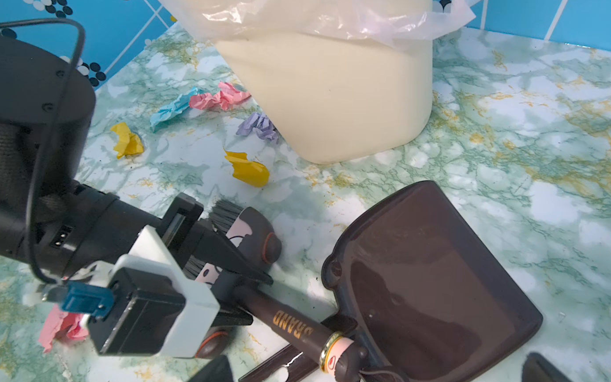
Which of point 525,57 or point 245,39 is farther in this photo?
point 525,57

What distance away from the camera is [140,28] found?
2.595 ft

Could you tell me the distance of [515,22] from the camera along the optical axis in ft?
1.132

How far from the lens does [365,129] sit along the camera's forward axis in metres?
0.310

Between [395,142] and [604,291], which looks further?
[395,142]

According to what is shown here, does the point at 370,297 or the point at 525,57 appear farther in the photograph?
the point at 525,57

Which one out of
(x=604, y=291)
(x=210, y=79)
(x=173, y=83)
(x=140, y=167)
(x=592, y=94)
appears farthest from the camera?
(x=173, y=83)

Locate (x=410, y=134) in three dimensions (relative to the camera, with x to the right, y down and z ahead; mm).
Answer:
(121, -61, 321)

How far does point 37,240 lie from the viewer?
22.9cm

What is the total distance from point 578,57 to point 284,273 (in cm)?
42.0

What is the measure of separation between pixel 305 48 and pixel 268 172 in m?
0.177

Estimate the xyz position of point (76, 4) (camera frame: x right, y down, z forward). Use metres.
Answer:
(-0.429, -0.340, 0.712)

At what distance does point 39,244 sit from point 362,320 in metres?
0.225

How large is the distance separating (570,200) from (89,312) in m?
0.352

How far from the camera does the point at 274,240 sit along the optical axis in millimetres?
331

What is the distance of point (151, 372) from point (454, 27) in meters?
0.390

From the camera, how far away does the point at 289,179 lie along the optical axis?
38.4 cm

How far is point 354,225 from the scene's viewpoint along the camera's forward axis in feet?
0.978

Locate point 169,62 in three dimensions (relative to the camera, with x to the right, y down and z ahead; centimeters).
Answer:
(-24.9, -23.1, 65.6)

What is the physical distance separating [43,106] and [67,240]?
0.083 metres

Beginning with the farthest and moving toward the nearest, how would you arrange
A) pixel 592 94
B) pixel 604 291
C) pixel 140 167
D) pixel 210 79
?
pixel 210 79 → pixel 140 167 → pixel 592 94 → pixel 604 291

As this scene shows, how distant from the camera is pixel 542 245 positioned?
22.4 cm

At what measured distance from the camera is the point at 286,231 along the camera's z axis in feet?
1.133
